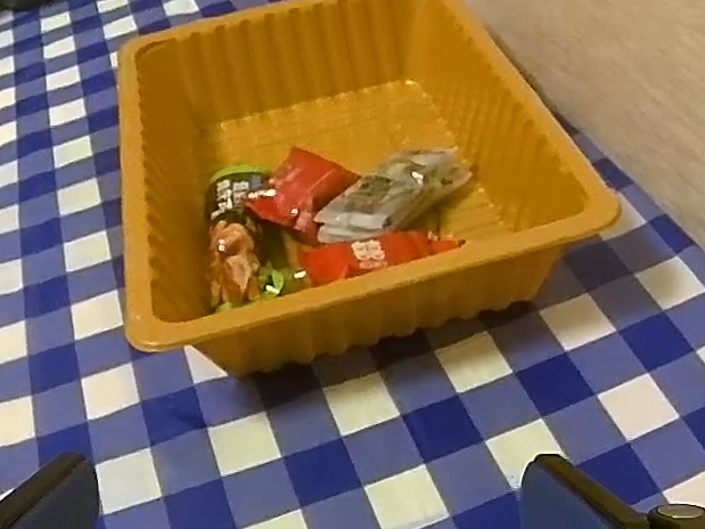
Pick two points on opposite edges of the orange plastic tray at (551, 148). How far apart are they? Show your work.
Physical size: about 21.4 cm
Opposite edges: (122, 226), (554, 118)
Apparent size = sqrt((554 - 122)^2 + (226 - 118)^2) = 445 px
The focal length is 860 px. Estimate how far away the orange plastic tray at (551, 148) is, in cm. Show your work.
Distance from the camera = focal length * physical size / apparent size = 860 * 21.4 / 445 = 41.4 cm
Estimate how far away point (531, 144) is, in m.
0.407
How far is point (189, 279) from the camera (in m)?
0.409
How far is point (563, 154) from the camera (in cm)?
37.9
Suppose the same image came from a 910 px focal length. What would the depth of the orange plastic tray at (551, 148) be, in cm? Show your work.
Distance from the camera = focal length * physical size / apparent size = 910 * 21.4 / 445 = 43.8 cm
